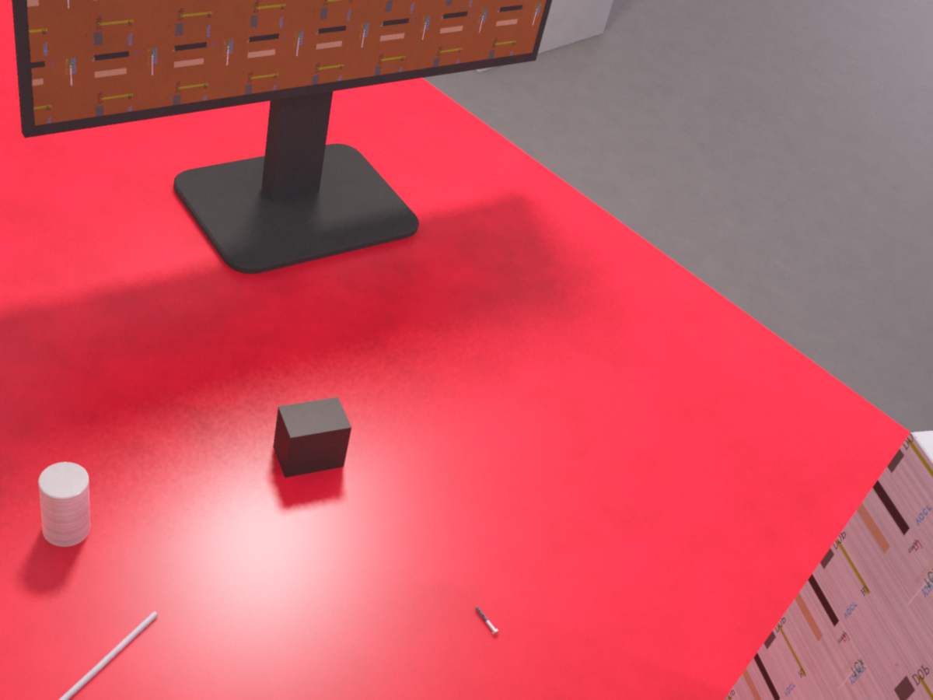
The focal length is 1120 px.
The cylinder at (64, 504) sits 791 mm from the camera.
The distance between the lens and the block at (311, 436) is 889 mm.
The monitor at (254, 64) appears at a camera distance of 1020 mm.
